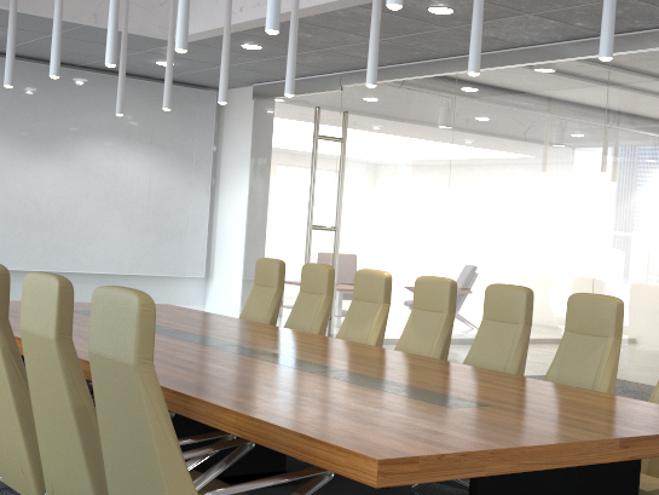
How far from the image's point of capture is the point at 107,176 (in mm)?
13715

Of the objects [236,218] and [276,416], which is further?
[236,218]

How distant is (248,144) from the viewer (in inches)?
552

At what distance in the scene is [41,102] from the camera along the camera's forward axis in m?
13.2

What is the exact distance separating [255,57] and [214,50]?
475mm

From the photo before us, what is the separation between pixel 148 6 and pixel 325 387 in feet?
21.0

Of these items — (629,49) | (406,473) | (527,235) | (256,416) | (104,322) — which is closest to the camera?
(406,473)

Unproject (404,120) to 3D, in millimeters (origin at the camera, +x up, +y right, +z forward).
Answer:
(1330, 788, 11246)

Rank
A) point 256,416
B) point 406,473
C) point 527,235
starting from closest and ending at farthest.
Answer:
point 406,473
point 256,416
point 527,235

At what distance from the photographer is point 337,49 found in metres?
10.7

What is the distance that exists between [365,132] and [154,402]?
8204 millimetres

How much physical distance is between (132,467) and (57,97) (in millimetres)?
9940

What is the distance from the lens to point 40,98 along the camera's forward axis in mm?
13217

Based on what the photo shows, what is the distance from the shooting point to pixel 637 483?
15.6 ft

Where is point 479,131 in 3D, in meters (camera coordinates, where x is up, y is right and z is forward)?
(1.12, 1.44, 10.25)

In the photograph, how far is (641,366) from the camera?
8.46 metres

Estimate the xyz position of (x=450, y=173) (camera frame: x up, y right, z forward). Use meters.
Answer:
(0.73, 1.20, 10.58)

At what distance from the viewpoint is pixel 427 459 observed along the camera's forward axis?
3.79m

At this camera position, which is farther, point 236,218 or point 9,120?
point 236,218

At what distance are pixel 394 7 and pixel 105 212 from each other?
9.71 metres

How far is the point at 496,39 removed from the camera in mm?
9512

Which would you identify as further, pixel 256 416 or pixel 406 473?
pixel 256 416

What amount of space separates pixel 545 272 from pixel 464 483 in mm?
3071
